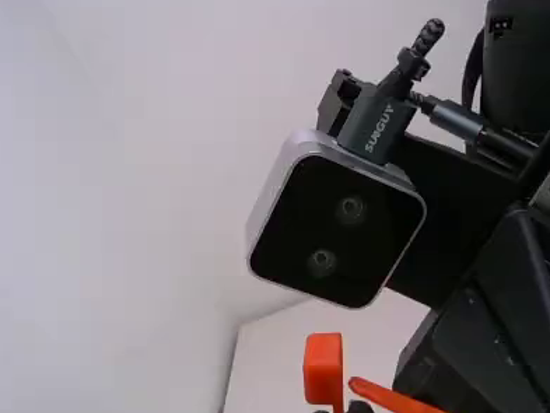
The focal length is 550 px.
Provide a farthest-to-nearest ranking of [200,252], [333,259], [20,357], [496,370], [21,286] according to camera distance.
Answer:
[200,252] > [21,286] > [20,357] > [333,259] > [496,370]

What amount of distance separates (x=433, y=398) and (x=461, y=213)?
57 mm

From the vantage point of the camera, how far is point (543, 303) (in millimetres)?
114

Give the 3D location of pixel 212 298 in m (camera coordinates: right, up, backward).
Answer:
(-0.113, -0.170, -1.013)

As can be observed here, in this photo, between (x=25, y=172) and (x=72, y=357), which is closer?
(x=72, y=357)

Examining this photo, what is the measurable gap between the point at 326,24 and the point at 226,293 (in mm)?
510

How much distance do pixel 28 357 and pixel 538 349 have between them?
545 millimetres

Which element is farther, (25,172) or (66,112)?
(66,112)

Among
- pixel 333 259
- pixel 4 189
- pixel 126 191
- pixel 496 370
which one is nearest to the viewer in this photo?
pixel 496 370

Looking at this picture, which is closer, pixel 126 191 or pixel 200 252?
pixel 126 191

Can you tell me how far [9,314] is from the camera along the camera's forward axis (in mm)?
554

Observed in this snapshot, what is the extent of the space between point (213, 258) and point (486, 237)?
0.872m

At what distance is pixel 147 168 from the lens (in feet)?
3.101

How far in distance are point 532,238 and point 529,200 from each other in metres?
0.026

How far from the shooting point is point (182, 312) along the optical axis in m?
0.890

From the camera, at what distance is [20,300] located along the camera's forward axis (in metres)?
0.577

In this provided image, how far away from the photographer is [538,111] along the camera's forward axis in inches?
7.79

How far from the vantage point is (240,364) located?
36.88 inches

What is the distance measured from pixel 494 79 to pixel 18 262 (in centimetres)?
53.6

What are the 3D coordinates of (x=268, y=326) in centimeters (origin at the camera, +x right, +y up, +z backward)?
(-1.2, -22.3, -101.1)

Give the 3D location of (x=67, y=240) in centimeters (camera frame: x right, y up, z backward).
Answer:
(-25.0, -4.2, -69.5)

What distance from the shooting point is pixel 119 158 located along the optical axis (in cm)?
91.0

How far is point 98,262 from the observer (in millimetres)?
733
